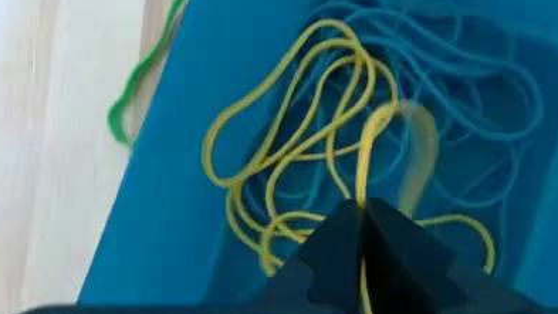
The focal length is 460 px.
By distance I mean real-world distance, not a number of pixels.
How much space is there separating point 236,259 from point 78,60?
0.377ft

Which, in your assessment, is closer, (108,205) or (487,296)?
(487,296)

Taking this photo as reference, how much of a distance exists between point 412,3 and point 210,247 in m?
0.116

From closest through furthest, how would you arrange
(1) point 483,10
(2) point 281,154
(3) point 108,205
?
(1) point 483,10 < (2) point 281,154 < (3) point 108,205

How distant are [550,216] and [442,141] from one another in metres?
0.044

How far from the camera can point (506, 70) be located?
6.00 inches

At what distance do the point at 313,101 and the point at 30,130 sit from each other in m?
0.131

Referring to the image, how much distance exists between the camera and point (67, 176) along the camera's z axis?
0.208m

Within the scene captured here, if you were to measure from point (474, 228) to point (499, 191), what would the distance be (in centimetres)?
1.5

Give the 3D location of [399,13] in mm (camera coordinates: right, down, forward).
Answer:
(44, -52, 161)

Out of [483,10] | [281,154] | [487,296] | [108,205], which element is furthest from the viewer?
[108,205]

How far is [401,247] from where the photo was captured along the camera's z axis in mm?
78

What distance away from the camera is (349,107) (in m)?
0.168

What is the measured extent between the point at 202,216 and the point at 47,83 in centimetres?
10.4

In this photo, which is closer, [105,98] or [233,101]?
[233,101]

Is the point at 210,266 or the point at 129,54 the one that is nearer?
the point at 210,266

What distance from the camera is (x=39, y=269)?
207 millimetres

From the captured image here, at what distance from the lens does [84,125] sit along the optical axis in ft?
0.683

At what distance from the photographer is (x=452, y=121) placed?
15.9cm

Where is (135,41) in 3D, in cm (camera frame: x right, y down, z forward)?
(-6.2, -5.0, 20.6)

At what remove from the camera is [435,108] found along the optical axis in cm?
16.0

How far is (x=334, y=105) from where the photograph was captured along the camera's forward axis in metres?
0.170

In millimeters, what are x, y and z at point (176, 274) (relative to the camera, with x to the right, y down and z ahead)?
(-36, 42, 171)
